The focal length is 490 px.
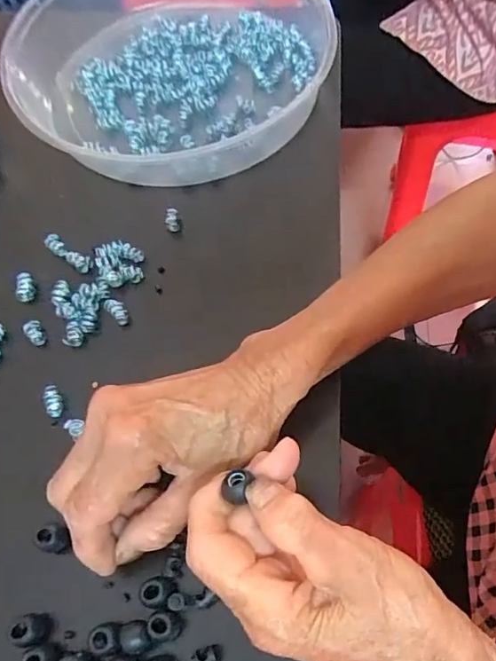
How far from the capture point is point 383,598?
0.166 metres

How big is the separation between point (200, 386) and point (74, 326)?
0.411 feet

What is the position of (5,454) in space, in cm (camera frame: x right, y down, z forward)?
(-15.1, 9.1, 35.7)

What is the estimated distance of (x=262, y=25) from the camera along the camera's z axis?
0.470 m

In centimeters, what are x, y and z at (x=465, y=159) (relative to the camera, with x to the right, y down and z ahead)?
(63.1, -45.3, 140.3)

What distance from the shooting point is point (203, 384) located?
251 millimetres

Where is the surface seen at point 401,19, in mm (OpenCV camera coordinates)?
(236, -421, 770)

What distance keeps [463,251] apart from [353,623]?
0.702ft

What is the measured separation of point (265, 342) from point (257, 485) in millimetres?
89

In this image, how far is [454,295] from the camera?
297 millimetres

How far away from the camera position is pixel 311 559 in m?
0.175

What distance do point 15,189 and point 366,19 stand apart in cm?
63.9

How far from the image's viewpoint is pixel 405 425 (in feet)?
2.245

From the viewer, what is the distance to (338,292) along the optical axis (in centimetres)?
28.9

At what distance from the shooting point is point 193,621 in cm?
24.2

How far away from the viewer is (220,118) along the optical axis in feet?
1.385

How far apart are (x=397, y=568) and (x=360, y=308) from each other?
143mm

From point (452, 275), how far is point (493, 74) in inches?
22.90
